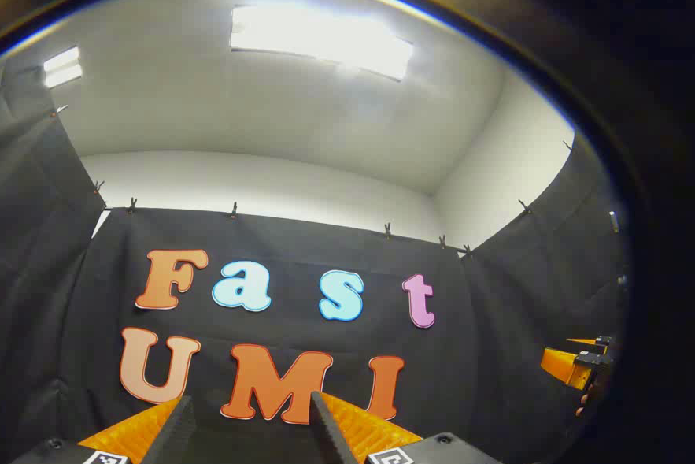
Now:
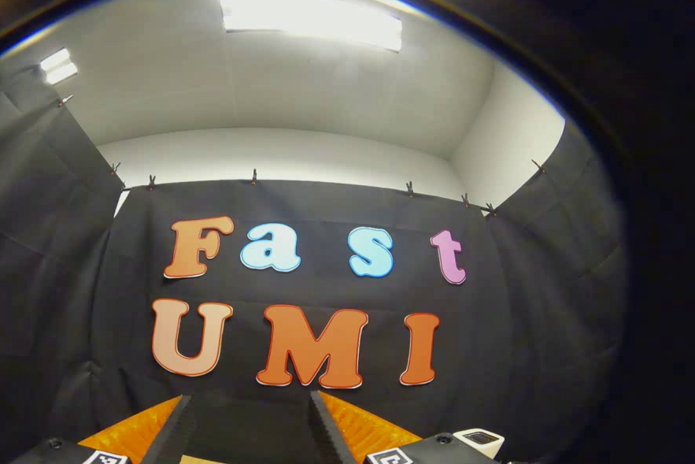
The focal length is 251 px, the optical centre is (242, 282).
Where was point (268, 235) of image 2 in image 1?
[241, 273]
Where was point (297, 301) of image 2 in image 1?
[264, 340]
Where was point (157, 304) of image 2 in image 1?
[126, 332]
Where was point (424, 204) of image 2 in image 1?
[400, 247]
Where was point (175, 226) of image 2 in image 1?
[150, 255]
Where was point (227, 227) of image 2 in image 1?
[202, 261]
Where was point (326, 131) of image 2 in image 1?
[312, 162]
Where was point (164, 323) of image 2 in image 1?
[133, 351]
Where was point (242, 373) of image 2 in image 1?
[206, 405]
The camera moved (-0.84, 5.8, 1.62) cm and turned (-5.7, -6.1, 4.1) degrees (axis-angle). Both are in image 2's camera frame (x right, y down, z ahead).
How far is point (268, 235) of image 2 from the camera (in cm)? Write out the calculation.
Match in image 1: (241, 273)
Lens distortion: too large to triangulate
Estimated depth ~ 89.3 cm
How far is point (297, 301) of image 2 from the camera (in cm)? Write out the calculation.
Match in image 1: (264, 340)
Lens distortion: too large to triangulate
Estimated depth ~ 78.1 cm
